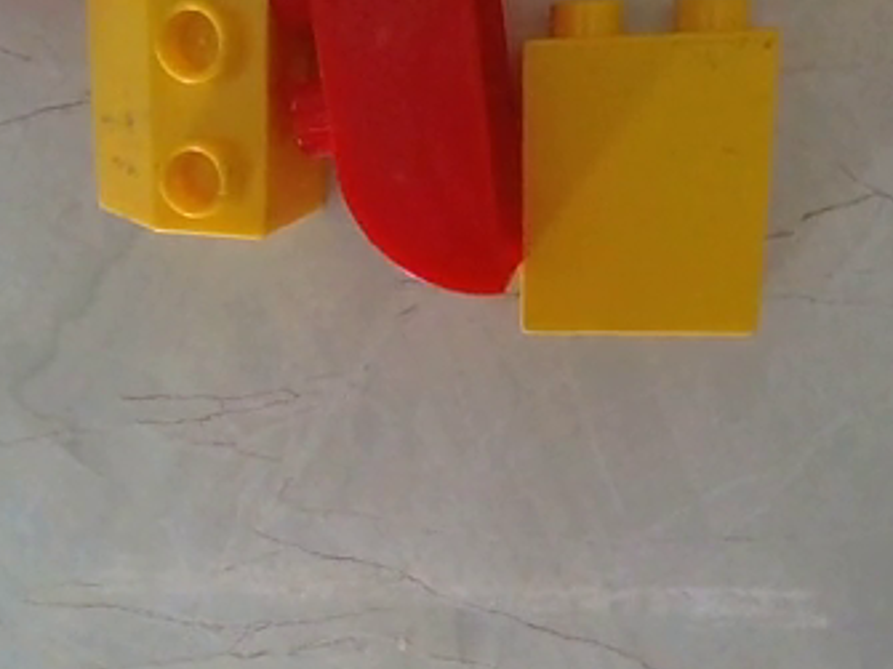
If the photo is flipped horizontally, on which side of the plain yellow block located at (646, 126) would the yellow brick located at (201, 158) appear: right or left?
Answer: Right
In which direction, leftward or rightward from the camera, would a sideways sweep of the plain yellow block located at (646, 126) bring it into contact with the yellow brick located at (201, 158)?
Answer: Leftward
